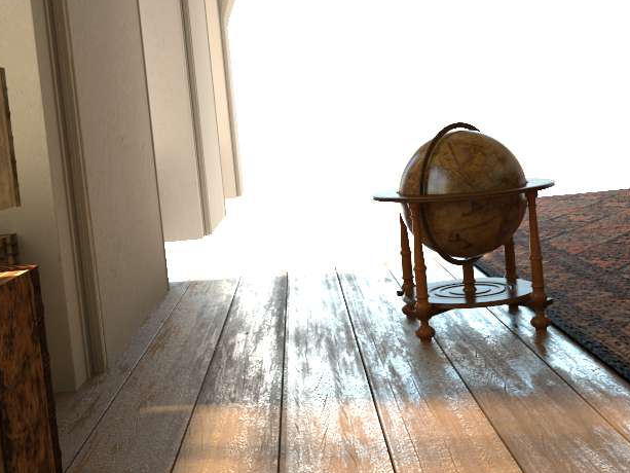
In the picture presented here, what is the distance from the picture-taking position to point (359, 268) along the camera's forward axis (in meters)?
9.51

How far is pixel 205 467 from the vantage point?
4226mm

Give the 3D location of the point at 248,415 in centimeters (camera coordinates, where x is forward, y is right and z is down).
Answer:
(492, -36, 96)

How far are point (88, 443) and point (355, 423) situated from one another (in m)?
1.37

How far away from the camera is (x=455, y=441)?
4293mm

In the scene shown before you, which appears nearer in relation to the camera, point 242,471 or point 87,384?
point 242,471

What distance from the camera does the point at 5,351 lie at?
1.60 meters

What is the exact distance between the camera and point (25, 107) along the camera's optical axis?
18.1ft

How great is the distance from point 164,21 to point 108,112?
654 cm

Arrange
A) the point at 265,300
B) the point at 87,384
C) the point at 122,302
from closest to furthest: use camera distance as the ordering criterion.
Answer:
1. the point at 87,384
2. the point at 122,302
3. the point at 265,300

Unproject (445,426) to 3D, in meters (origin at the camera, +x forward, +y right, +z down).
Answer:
(4.51, 0.64, 0.93)

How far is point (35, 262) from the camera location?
5.64m

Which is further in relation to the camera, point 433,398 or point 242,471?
point 433,398

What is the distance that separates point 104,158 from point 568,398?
376 cm

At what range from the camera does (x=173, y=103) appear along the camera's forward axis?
13.3 meters

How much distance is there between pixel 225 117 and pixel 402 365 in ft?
52.8

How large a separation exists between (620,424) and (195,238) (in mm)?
9801

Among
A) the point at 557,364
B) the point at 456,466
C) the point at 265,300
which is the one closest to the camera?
the point at 456,466

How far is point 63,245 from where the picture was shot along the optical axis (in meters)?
5.71

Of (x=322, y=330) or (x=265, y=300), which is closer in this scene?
(x=322, y=330)

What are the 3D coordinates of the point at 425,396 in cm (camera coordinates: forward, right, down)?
(501, 60, 87)

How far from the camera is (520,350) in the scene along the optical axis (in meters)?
5.77

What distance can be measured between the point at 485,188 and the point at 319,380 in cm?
173
